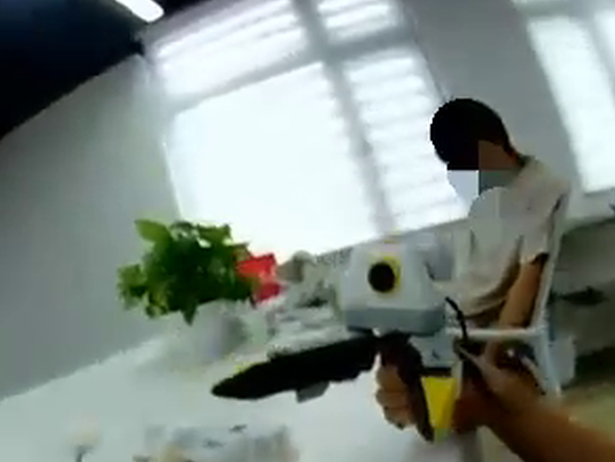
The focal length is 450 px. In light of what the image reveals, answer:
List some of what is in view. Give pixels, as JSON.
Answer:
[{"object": "crumpled clear plastic bag", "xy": [177, 460]}]

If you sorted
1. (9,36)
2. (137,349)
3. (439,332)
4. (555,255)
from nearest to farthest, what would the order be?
(439,332), (555,255), (137,349), (9,36)

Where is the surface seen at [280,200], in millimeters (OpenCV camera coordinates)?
(-155, -176, 2596)

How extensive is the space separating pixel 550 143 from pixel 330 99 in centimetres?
133.2

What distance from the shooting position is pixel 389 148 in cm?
250.5

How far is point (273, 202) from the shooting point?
2.60 m

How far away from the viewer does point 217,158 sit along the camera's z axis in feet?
8.75

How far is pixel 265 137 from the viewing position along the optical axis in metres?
2.63

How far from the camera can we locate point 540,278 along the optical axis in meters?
1.03

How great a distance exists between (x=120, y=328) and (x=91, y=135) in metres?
1.35

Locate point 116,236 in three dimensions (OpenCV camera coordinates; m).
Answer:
(-1.215, 0.015, 2.675)

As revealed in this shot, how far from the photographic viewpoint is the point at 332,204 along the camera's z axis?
254.9cm

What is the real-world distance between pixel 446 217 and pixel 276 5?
1.65 m

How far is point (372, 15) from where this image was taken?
99.89 inches

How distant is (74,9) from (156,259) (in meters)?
2.21

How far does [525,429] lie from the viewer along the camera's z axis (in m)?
0.32

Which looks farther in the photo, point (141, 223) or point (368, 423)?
point (141, 223)

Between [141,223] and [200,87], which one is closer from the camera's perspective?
[141,223]
